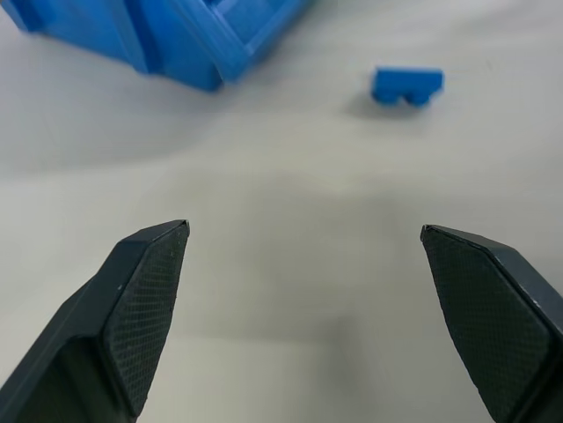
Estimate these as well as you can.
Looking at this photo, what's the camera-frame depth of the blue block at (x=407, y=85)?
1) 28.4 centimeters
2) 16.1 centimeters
2)

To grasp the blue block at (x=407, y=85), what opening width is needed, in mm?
18 millimeters

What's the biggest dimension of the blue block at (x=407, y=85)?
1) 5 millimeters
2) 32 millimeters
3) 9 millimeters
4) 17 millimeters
2)

